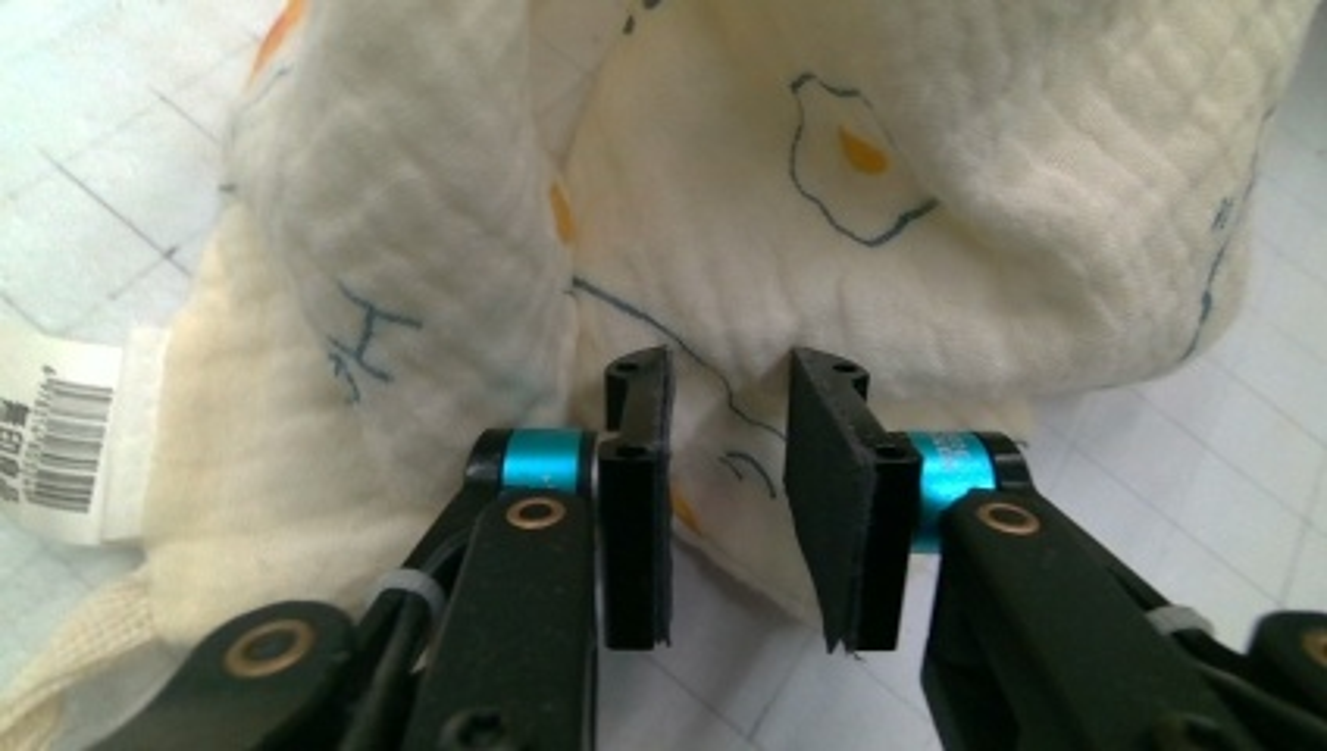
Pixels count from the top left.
[request] length the barcode label near (x=70, y=414) please
[m] Reply in plain English.
[reply] I'd guess 0.018 m.
[request] How far back from the lens is the barcode label near (x=70, y=414)? [m] Reply in plain English.
[reply] About 0.099 m from the camera.
